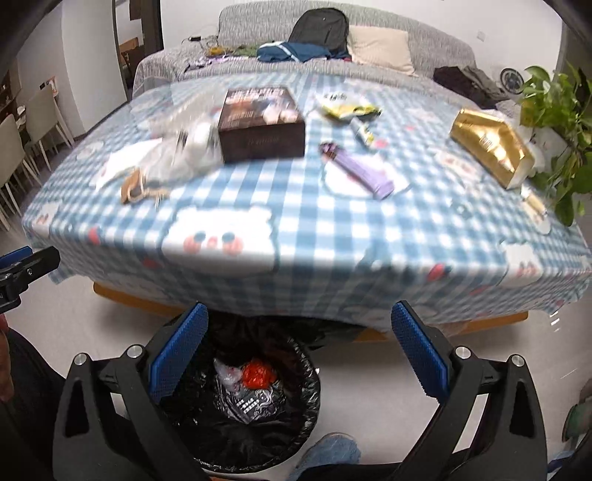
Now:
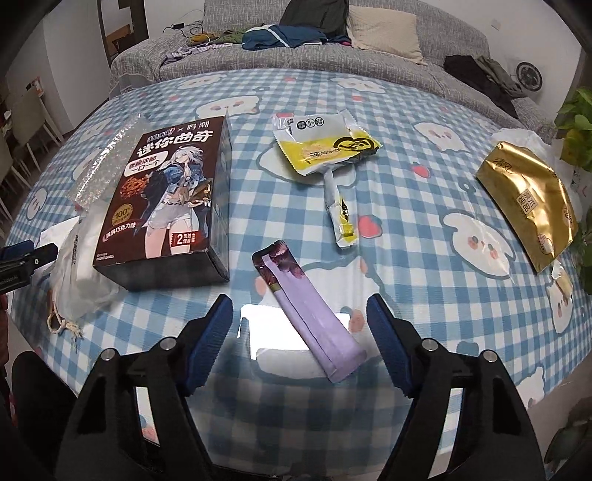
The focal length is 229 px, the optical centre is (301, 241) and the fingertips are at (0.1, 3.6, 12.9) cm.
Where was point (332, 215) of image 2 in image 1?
[361, 134]
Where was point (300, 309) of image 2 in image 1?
[351, 165]
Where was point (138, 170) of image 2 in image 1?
[239, 101]
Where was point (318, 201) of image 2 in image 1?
[349, 131]
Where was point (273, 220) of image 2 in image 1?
[325, 137]
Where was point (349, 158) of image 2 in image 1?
[364, 114]
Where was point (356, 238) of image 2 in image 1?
[375, 146]
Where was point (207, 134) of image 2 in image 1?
[282, 90]
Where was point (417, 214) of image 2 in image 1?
[409, 144]
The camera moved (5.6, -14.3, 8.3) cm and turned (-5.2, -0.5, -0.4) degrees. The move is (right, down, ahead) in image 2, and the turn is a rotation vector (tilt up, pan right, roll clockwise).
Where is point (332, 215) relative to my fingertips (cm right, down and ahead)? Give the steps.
In image 1: (361, 134)
Lens distortion: too large to triangulate
Depth ≈ 16.9 cm
Right of the camera = (x - centre x) × depth / focal length = (332 - 301) × 16.9 / 229 = 2.3 cm
Down from the camera = (y - centre y) × depth / focal length = (215 - 241) × 16.9 / 229 = -1.9 cm
From the fingertips = (right, down, depth) - fingertips = (2.3, -1.9, 16.9) - (0.1, 3.6, 12.9) = (2.2, -5.5, 4.0) cm
Would closing now pinch that exact spot? no
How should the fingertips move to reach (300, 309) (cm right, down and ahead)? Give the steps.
In image 1: (351, 165)
Lens distortion: small
With the camera's turn undone = (351, 165) rotated by (5.2, 0.5, 0.4) degrees = (356, 141)
Parallax in y = 141 - 309 = -168 px
Pixels from centre = 141 - 241 = -100 px
Depth = (focal length × move down - pixels from centre × move ahead) / parallax = (229 × (-14.3) - (-100) × 8.3) / (-168) = (-3274.7 - (-830)) / (-168) = -2444.7 / (-168) = 14.6 cm
Right of the camera = (x - centre x) × depth / focal length = (300 - 301) × 14.6 / 229 = -0.1 cm
Down from the camera = (y - centre y) × depth / focal length = (309 - 241) × 14.6 / 229 = 4.3 cm
From the fingertips = (right, down, depth) - fingertips = (-0.1, 4.3, 14.6) - (0.1, 3.6, 12.9) = (-0.2, 0.7, 1.7) cm
Would closing now pinch that exact spot? maybe
